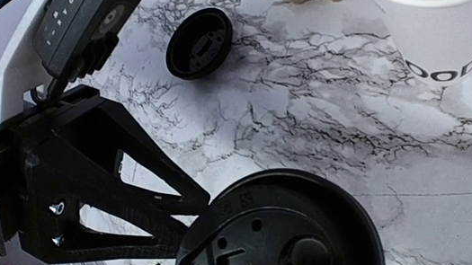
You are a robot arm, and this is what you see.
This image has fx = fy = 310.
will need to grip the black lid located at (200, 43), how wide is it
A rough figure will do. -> 0.09 m
